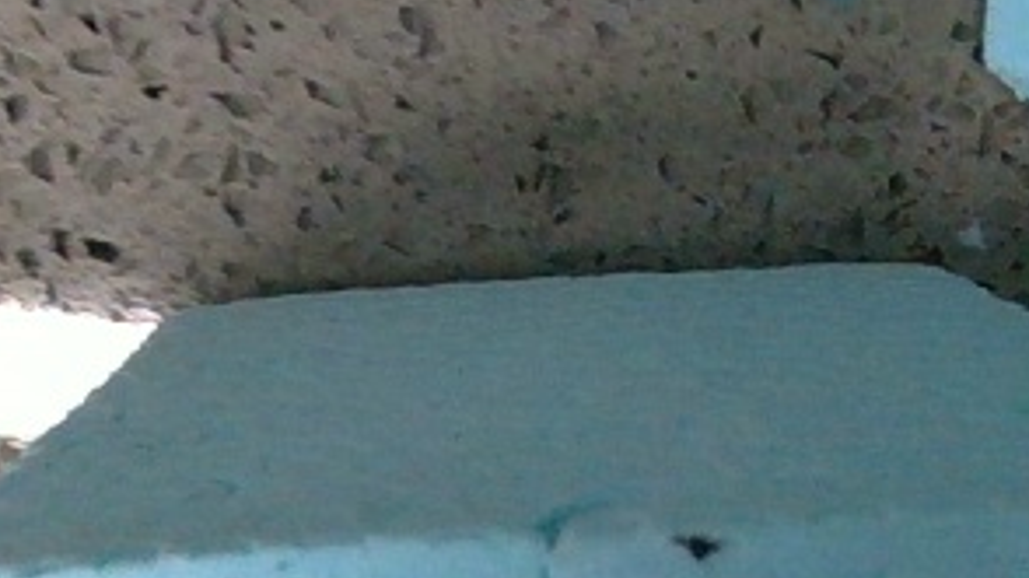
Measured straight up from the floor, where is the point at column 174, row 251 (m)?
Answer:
0.000
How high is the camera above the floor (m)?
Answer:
0.106
